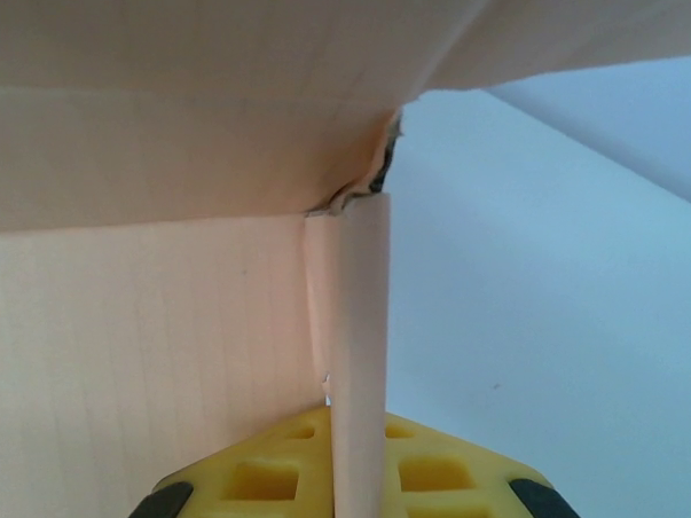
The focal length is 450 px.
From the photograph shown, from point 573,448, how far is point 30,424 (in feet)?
1.167

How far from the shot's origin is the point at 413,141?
1.565 feet

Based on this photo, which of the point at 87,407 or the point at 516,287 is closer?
the point at 87,407

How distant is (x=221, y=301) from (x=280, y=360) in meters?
0.018

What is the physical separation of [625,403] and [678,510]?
76 mm

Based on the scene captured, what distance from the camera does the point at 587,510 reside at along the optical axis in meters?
0.312

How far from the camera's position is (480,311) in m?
0.383

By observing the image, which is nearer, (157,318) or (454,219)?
(157,318)

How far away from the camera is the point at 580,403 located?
0.351m

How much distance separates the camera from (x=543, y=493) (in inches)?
2.37

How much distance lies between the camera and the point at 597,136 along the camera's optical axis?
19.26 inches

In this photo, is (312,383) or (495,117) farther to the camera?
(495,117)

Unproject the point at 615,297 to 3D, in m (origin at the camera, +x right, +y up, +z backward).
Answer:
(0.246, -0.035, -0.405)

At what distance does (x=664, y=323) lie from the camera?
396 mm

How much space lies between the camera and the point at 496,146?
48.8 centimetres

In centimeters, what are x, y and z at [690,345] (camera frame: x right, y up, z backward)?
(30.2, -7.6, -38.9)

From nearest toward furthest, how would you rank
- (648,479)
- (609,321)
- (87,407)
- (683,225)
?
1. (87,407)
2. (648,479)
3. (609,321)
4. (683,225)

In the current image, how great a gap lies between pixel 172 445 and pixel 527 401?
31.8cm

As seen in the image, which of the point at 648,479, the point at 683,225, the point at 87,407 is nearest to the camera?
the point at 87,407

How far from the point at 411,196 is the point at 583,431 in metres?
0.247

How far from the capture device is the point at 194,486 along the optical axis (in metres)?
0.063

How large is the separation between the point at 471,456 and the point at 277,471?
1.21 inches

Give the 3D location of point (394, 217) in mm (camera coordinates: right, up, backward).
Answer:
(46, 39, -424)
